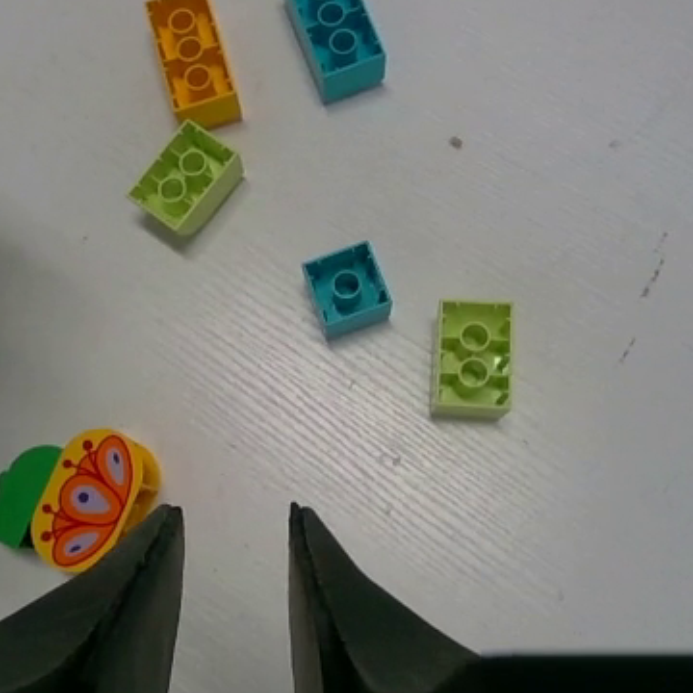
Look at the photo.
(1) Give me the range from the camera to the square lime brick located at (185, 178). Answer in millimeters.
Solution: About 356 mm.
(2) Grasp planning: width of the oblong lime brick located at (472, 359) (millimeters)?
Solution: About 34 mm.
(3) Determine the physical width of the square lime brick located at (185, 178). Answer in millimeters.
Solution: About 50 mm.
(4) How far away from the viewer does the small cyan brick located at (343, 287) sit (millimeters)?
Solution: About 348 mm.
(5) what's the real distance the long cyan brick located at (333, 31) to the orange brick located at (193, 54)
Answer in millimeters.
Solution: About 70 mm.
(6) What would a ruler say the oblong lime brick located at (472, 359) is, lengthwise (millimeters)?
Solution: About 52 mm.
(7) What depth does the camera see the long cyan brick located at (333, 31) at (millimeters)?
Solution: About 361 mm.
